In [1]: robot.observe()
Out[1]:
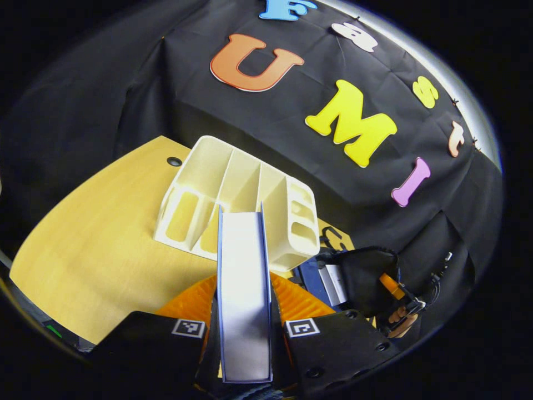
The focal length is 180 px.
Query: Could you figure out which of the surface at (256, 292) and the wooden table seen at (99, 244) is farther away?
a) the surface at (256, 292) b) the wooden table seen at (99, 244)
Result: b
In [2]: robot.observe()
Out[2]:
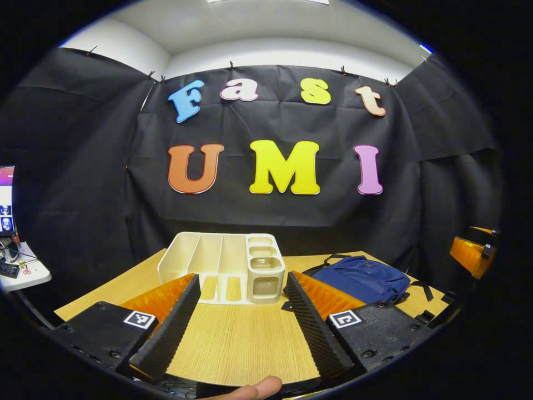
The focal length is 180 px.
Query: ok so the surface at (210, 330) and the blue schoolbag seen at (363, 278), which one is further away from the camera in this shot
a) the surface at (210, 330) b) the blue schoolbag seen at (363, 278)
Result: b
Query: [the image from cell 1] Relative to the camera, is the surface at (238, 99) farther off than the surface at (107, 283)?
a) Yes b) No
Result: a
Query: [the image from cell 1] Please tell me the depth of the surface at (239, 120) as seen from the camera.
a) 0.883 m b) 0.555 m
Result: b
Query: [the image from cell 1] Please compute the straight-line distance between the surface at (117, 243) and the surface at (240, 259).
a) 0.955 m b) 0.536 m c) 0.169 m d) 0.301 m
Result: d
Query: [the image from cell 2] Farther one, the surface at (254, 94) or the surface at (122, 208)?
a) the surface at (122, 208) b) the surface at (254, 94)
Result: b
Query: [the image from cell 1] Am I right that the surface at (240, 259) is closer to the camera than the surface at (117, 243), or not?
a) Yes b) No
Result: a
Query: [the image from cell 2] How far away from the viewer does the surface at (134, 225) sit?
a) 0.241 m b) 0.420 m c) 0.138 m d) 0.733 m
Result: d
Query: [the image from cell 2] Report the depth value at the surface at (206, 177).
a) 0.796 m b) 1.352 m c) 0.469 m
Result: a
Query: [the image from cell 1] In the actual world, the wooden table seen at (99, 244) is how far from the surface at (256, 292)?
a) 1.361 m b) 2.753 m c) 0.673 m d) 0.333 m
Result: d
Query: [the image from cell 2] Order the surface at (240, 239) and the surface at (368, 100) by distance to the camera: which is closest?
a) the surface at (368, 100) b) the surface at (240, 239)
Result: b
